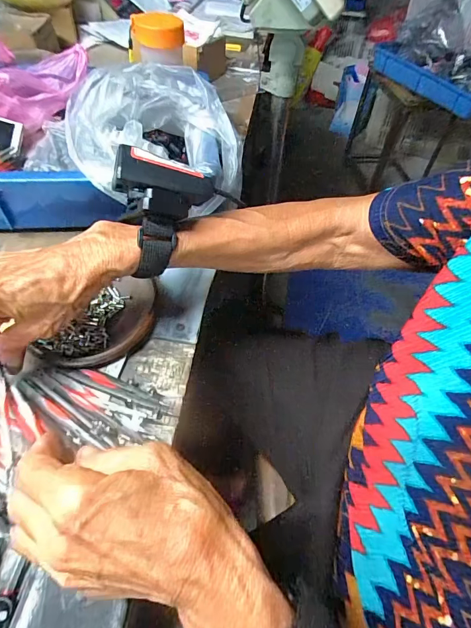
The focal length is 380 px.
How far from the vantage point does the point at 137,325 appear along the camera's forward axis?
13.29 inches

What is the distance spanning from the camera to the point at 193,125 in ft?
1.40

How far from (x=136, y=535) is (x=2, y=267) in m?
0.18

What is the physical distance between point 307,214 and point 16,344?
0.24 meters

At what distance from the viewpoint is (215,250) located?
0.29 meters

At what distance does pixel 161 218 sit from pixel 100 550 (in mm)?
194

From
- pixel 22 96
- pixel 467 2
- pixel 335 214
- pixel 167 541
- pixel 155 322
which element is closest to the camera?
pixel 167 541

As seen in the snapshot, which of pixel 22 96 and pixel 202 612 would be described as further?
pixel 22 96

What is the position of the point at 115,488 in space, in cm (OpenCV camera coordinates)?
(-5.2, 7.5, 18.5)

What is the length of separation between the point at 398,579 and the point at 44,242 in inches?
17.16

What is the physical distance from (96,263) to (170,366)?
0.11 metres

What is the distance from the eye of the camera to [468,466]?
22.9cm

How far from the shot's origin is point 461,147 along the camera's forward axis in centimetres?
166.4

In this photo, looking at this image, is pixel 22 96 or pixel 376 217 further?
pixel 22 96

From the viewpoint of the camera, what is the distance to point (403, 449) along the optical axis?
10.86 inches

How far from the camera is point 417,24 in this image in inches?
42.12

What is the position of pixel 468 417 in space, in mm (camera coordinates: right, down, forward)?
(149, 61, 235)

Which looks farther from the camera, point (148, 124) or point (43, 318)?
point (148, 124)

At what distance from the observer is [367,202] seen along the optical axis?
0.926 feet

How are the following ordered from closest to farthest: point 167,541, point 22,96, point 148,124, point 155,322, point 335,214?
point 167,541
point 335,214
point 155,322
point 148,124
point 22,96

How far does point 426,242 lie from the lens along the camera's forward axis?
24.7 centimetres

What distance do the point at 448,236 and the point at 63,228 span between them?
0.38 metres

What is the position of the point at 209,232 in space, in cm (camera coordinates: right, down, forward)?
(-1.8, -6.8, 28.9)
